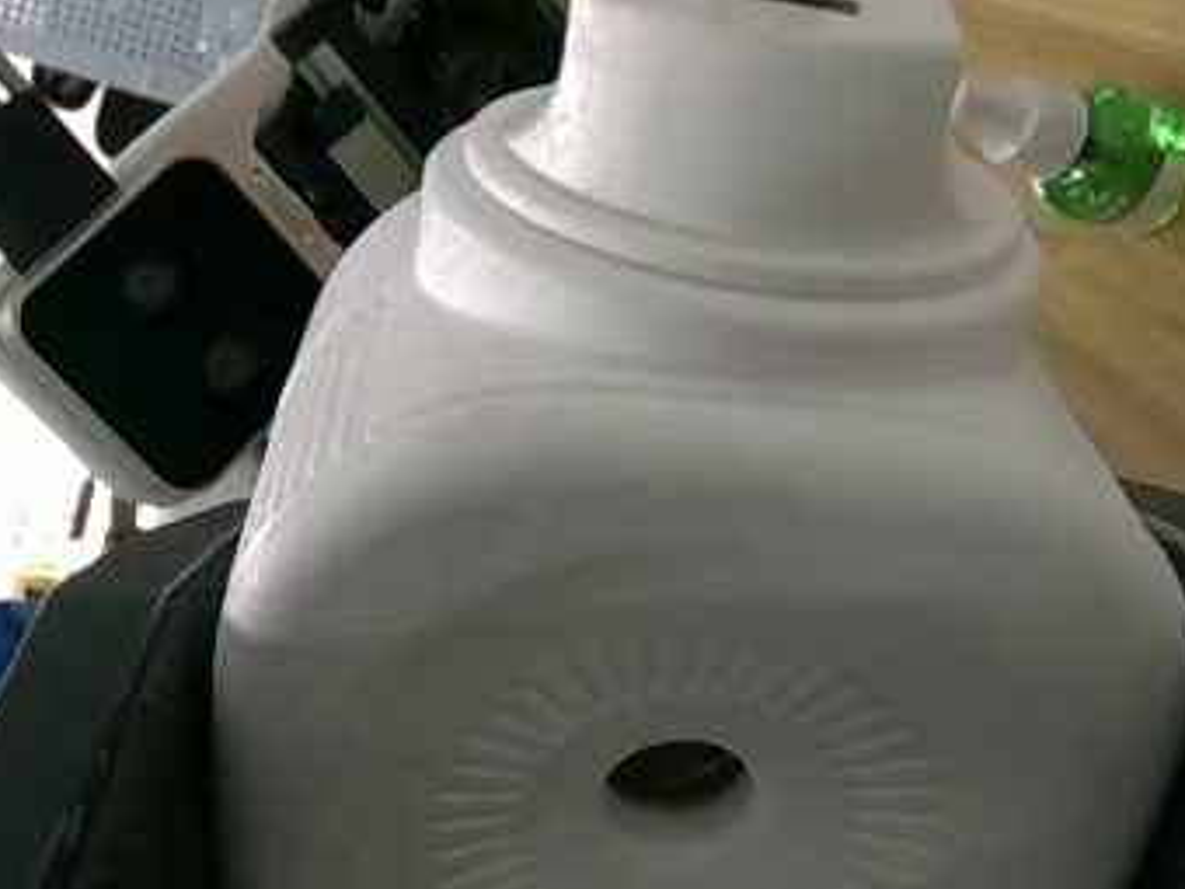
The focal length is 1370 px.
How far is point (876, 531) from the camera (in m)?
0.070
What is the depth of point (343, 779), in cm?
7.7
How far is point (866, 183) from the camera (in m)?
0.072
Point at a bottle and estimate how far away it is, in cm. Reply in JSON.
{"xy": [1106, 151], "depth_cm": 40.4}
